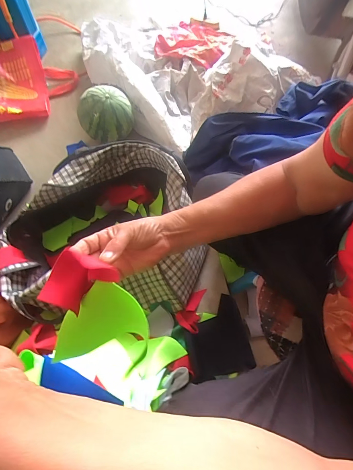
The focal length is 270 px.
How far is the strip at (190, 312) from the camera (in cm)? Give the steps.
Endpoints: (199, 290), (191, 333)
Real span ≈ 10.5 cm
Span in pixels = sqrt((199 - 191)^2 + (333 - 290)^2) = 44 px
Depth = focal length * real span / span in pixels = 270 * 10.5 / 44 = 64.4 cm
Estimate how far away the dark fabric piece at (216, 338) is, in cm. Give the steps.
Endpoints: (222, 295), (241, 372)
Real span ≈ 18.6 cm
Span in pixels = sqrt((241 - 222)^2 + (372 - 295)^2) = 79 px
Depth = focal length * real span / span in pixels = 270 * 18.6 / 79 = 63.6 cm
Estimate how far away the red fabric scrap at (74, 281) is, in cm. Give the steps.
Endpoints: (60, 253), (119, 281)
Real span ≈ 7.0 cm
Span in pixels = sqrt((119 - 60)^2 + (281 - 253)^2) = 65 px
Depth = focal length * real span / span in pixels = 270 * 7.0 / 65 = 29.1 cm
